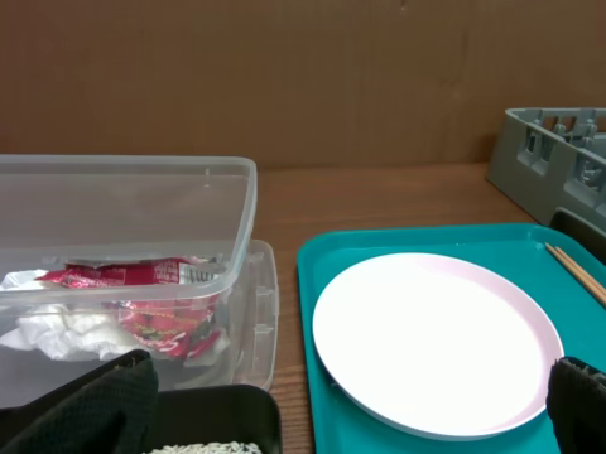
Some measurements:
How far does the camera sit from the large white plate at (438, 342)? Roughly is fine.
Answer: 0.32 m
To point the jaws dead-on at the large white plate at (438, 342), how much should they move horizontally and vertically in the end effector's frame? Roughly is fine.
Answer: 0.07 m right / 0.15 m down
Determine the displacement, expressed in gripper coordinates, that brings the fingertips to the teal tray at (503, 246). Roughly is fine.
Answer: 0.16 m right / 0.15 m down / 0.33 m forward
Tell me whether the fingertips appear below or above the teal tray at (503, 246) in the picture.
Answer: below
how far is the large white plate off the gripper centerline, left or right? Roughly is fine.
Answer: 0.07 m right
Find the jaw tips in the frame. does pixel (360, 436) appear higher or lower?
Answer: lower
